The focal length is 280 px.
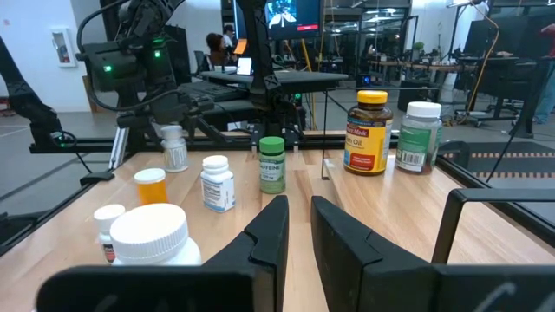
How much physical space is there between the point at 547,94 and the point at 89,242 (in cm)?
476.4

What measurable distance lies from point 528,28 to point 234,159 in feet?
14.657

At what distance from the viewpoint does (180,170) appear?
627mm

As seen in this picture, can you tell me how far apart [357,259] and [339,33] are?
15.901 ft

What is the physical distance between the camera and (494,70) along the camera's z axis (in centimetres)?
350.5

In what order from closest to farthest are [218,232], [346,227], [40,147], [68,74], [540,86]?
[346,227], [218,232], [40,147], [540,86], [68,74]

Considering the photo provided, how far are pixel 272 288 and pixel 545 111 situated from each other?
4.800 m

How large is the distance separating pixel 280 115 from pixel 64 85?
4.981 meters

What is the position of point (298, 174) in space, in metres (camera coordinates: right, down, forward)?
(0.049, 0.037, 0.593)

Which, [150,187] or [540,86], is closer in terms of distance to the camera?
[150,187]

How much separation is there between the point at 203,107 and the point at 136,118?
0.123 metres

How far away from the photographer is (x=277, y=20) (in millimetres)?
1191

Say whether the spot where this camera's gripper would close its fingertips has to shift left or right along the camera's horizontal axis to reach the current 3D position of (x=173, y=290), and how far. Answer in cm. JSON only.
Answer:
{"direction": "left", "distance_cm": 2.4}

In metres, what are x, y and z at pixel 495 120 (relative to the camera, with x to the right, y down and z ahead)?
(2.840, -0.479, 3.591)

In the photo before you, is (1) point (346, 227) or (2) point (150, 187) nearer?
(1) point (346, 227)

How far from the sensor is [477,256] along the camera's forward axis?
11.60 inches

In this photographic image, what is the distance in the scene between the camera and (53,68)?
4.219 metres

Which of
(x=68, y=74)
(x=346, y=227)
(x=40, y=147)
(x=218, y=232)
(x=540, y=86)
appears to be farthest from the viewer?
(x=68, y=74)

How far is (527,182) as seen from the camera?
2.322 m

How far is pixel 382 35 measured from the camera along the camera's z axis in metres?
4.372

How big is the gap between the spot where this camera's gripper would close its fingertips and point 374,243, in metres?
0.044

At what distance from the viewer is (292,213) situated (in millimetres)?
452

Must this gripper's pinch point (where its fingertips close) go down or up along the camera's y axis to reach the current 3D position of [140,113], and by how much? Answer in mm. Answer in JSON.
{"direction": "up", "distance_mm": 99}

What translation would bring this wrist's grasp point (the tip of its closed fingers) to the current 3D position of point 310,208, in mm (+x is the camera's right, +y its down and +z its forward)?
(47, 66, 356)

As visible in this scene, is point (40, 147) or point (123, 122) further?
point (40, 147)

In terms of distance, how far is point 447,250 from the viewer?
5.75 inches

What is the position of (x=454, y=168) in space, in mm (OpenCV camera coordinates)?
(370, 24, 576)
